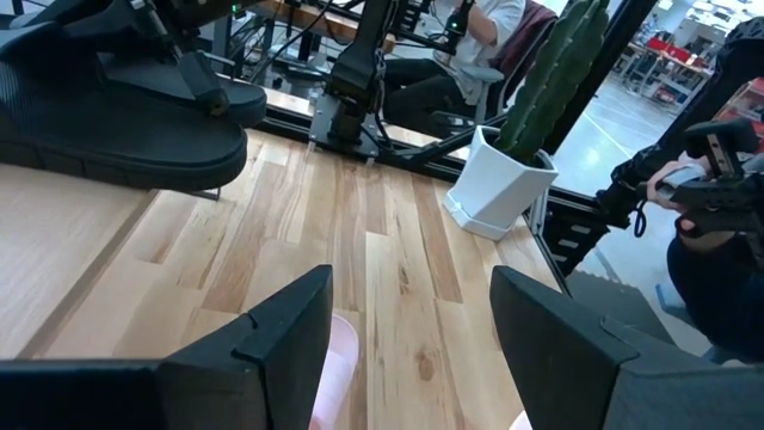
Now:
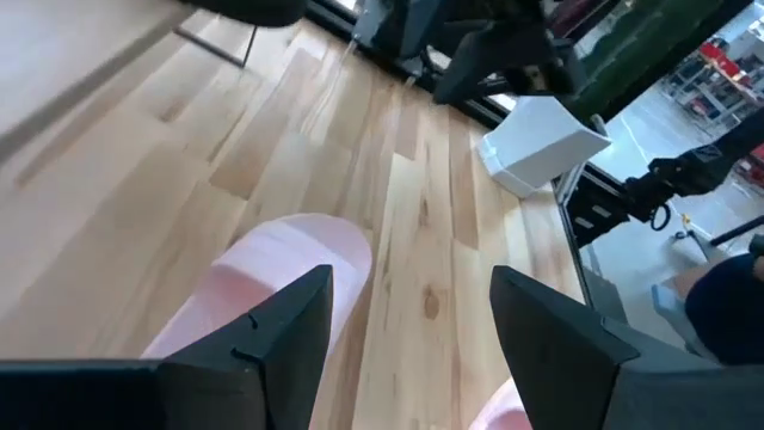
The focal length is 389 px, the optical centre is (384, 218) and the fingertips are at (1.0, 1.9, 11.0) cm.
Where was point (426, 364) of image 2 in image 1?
[430, 427]
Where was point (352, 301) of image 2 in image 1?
[347, 381]
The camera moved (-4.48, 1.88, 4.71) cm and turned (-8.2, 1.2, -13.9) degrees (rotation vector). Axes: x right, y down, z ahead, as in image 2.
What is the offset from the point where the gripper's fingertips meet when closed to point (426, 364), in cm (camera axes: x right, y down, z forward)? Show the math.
Same point in image 1: (430, 427)
Lens distortion: small
Corrected for the turn = (430, 427) rotated by (8.2, -1.2, 13.9) degrees = (377, 364)
Parallax in x = 377 − 426 = -49 px
Pixels from centre = 377 − 384 = -7 px
Depth = (focal length × move right − pixels from centre × move ahead) / parallax = (389 × (-4.48) − (-7) × 4.71) / (-49) = (-1742.72 − (-32.97)) / (-49) = -1709.75 / (-49) = 34.9 cm
Right of the camera = (x − centre x) × depth / focal length = (426 − 384) × 34.9 / 389 = 3.8 cm
Down from the camera = (y − centre y) × depth / focal length = (364 − 218) × 34.9 / 389 = 13.1 cm
From the fingertips = (right, down, depth) − fingertips = (3.8, 13.1, 34.9) − (1.0, 1.9, 11.0) = (2.8, 11.2, 23.9) cm
Between the fingers? no
